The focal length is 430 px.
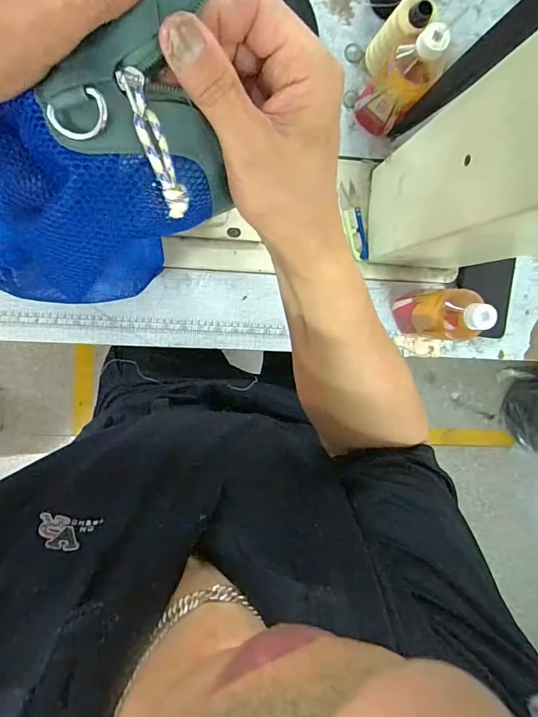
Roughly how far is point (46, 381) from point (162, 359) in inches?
33.60

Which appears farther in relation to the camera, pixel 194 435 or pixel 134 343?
pixel 134 343

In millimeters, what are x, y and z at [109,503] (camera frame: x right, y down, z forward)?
(-105, 94, 287)

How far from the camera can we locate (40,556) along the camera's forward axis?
0.240m

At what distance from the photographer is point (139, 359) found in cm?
67.0

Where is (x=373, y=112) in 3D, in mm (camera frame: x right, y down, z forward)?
(144, -342, 565)

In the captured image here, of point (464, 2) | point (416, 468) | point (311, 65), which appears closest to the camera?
point (311, 65)

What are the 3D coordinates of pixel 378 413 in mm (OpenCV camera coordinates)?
(82, 40, 322)

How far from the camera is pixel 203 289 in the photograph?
622mm

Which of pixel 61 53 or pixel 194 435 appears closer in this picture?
pixel 61 53

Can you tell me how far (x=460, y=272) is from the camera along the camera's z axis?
66.7 cm

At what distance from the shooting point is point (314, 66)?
181 millimetres

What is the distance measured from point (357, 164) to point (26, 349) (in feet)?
3.829

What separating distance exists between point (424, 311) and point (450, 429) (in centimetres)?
108.4

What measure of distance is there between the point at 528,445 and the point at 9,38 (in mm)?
1627

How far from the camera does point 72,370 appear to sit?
4.407ft

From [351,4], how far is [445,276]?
428 mm

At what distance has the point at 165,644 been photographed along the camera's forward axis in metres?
0.199

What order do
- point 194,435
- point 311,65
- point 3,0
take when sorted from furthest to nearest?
point 194,435 → point 311,65 → point 3,0

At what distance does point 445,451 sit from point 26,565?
1.523 m

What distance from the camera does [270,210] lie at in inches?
8.15

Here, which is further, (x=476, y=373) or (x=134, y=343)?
(x=476, y=373)

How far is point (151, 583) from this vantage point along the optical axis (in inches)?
9.29
